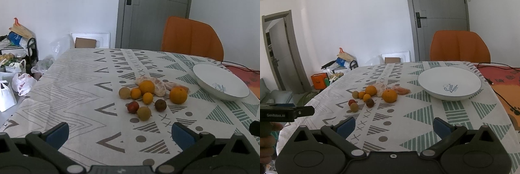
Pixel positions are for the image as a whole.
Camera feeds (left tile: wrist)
the greenish-brown round fruit near (x=144, y=113) width (real) = 1.1 inches.
distant one of the large orange near (x=178, y=95), the greenish-brown round fruit near (x=144, y=113) = The large orange.
distance between the large orange near (x=178, y=95) and the patterned worktop near (x=80, y=97) = 8.7 inches.
spatial distance the greenish-brown round fruit near (x=144, y=113) to the dark brown fruit near (x=160, y=104) = 1.9 inches.
camera range to the small red fruit near (x=133, y=107) = 12.2 inches.
